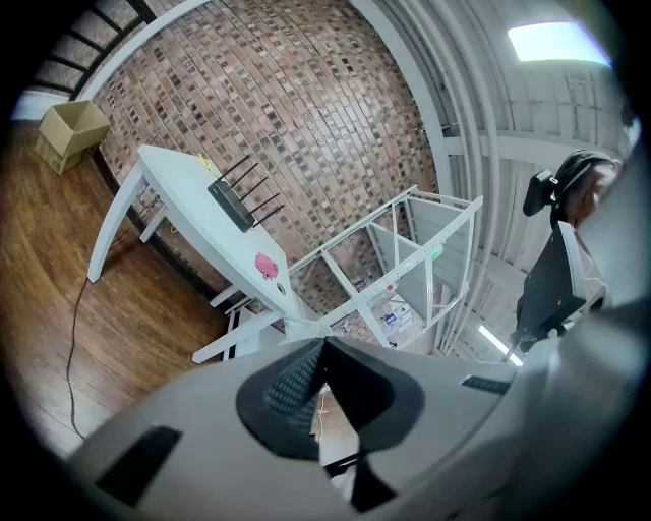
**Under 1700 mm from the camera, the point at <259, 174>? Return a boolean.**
True

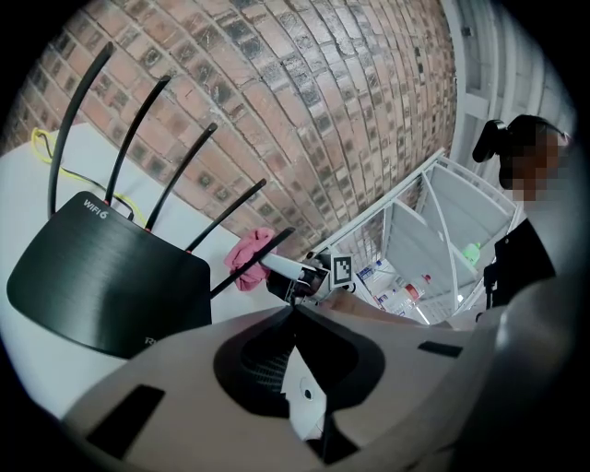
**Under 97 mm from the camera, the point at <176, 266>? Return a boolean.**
False

